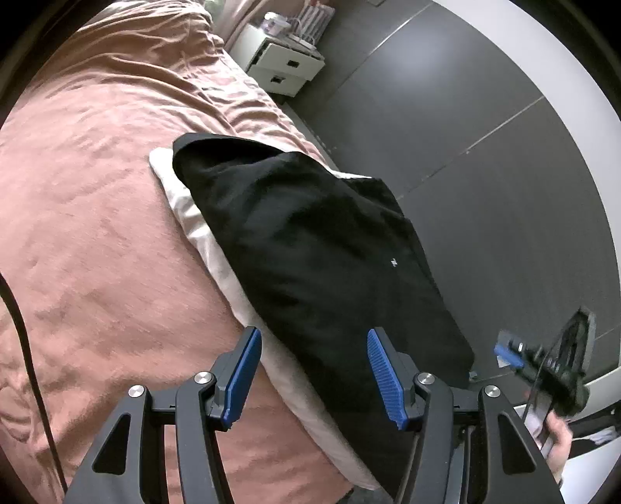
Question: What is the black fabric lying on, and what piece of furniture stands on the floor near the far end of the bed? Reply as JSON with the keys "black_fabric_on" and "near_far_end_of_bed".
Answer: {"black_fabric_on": "the edge of the bed", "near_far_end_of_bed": "a small white cabinet with drawers"}

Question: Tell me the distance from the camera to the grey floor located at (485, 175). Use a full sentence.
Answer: The grey floor located at (485, 175) is at a depth of 0.774 m.

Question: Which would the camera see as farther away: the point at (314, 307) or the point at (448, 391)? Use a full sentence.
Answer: Of the point at (314, 307) and the point at (448, 391), the camera is farther from the point at (314, 307).

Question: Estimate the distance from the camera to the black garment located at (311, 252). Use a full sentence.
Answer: Relative to the camera, the black garment located at (311, 252) sits at a depth of 0.163 m.

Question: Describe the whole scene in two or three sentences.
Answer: The view looks down at a bed covered in rumpled pink bedding, with a black cloth item spread along its edge over something white. Dark grey tiles cover the floor, and a small white cabinet with items on top stands in the background. Two blue-padded gripper fingers reach in from the bottom, and a hand holding another dark device is visible at the right.

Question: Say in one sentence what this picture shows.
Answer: A gripper with blue-padded fingers is held over a bed with pink bedding, where a black piece of fabric lies along the edge.

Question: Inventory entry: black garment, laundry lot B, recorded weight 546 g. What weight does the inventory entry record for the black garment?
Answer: The recorded weight is 546 g.

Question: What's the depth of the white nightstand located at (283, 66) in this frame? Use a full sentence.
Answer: From where the picture was taken, the white nightstand located at (283, 66) is about 0.887 m away.

